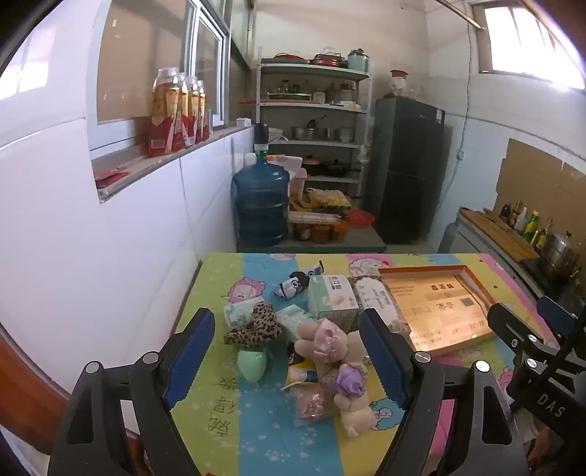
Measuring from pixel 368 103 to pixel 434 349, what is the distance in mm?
2030

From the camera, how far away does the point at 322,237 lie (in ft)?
3.851

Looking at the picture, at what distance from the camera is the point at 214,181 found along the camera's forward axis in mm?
699

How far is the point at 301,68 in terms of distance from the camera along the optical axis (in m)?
1.497

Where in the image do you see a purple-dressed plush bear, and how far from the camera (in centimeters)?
(349,391), 23.0 centimeters

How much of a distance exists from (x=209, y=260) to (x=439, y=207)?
2401 millimetres

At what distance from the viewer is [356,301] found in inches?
14.30

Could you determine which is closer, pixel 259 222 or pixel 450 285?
pixel 450 285

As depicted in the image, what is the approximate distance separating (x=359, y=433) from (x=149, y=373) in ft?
0.874

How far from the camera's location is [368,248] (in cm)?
116.8

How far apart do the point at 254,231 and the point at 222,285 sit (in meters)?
0.684

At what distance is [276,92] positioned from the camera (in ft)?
5.753

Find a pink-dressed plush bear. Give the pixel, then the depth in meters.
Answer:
(325, 342), 0.273 meters

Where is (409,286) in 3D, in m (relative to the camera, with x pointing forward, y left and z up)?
(0.465, -0.278, -0.082)

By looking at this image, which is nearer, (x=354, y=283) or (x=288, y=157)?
(x=354, y=283)

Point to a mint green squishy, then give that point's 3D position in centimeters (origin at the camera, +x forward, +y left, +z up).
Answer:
(252, 364), at (28.7, 5.1, -16.0)

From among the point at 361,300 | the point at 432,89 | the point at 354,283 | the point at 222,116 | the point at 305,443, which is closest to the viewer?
the point at 305,443

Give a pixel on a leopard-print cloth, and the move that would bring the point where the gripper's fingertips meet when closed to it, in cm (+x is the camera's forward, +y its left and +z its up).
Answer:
(253, 325), offset (20.3, 5.5, -8.1)

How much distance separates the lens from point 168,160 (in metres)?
0.363

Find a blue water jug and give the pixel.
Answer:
(261, 204)

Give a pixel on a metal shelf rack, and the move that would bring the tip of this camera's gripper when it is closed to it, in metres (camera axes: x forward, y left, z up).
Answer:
[317, 143], offset (1.733, -0.260, 0.997)

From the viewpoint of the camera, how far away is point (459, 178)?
5.396 ft

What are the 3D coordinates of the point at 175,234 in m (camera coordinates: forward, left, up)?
(0.425, 0.233, 0.033)
